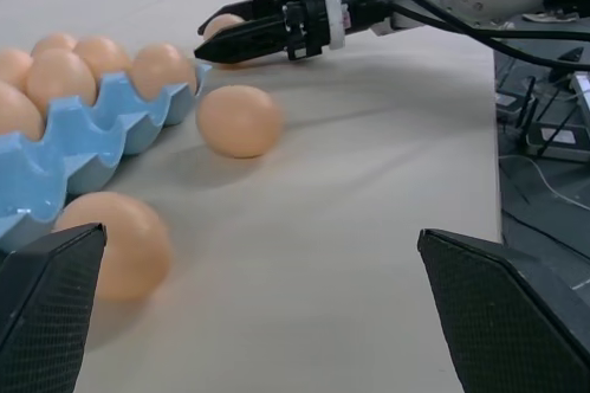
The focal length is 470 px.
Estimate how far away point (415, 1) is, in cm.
32.3
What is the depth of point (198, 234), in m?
0.224
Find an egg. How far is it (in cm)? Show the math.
Pixel: (137, 258)
Edges: (90, 194), (151, 294)
Apparent size = √((151 − 90)² + (294 − 194)²) = 117 px
Real size ≈ 4.7 cm
Depth = focal length × real size ÷ apparent size = 470 × 4.7 ÷ 117 = 18.9 cm
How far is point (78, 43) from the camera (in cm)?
30.3
